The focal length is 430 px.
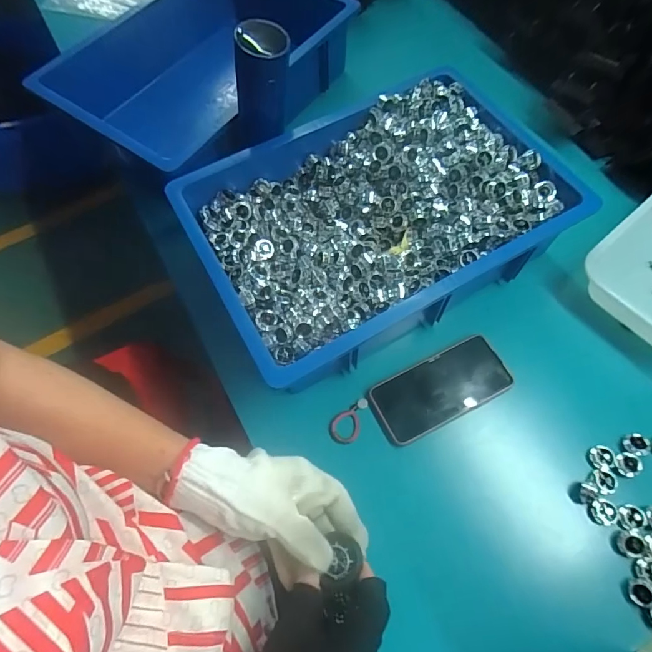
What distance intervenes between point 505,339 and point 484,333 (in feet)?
0.110

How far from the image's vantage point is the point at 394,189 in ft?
1.957

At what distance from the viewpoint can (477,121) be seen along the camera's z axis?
2.054 feet

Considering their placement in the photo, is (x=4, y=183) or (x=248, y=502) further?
(x=4, y=183)

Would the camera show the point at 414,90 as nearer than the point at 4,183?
Yes

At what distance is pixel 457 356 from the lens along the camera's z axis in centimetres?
55.2

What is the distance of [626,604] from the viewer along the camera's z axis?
44.3 centimetres

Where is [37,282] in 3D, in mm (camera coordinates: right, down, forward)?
(-1296, -197, 1951)

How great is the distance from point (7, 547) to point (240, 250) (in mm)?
432

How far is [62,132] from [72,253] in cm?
52.8

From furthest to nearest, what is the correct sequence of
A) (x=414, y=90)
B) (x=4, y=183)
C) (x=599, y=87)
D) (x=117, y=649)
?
(x=4, y=183) → (x=599, y=87) → (x=414, y=90) → (x=117, y=649)

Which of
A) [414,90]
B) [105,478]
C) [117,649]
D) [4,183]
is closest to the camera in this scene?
[117,649]

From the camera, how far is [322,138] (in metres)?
0.621

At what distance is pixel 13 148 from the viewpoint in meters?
1.640

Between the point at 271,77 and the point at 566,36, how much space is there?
597 mm

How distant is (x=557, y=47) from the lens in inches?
30.63

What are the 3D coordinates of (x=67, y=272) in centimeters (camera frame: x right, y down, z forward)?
(-115.0, -23.9, 193.0)

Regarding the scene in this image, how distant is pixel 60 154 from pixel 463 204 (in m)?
1.655

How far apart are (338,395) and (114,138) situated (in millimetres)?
486

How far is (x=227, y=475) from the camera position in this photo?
0.321 meters

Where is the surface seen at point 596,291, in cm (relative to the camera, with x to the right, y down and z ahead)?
(37.2, -4.8, 58.4)

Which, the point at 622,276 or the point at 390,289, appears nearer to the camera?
the point at 390,289

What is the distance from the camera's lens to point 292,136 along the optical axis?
599 mm
